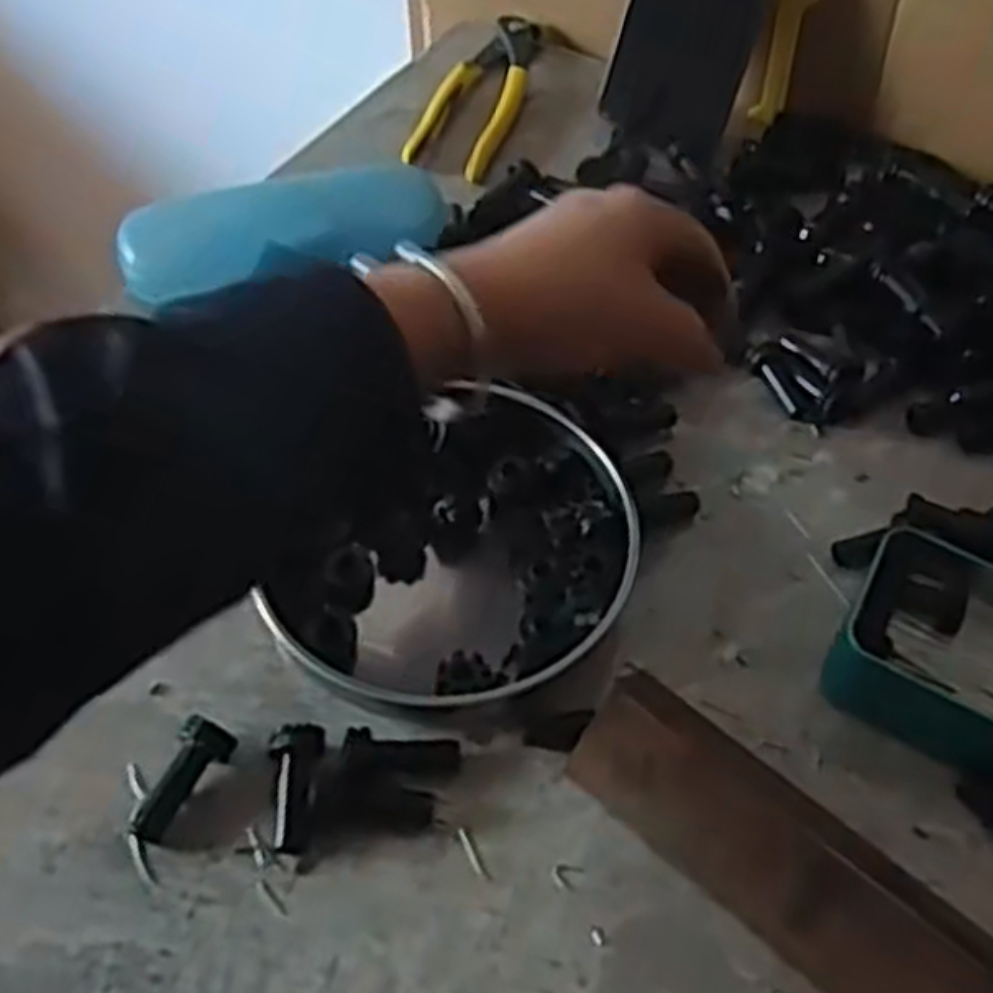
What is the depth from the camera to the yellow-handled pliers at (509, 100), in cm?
66.6
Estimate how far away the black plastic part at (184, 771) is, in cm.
36.1
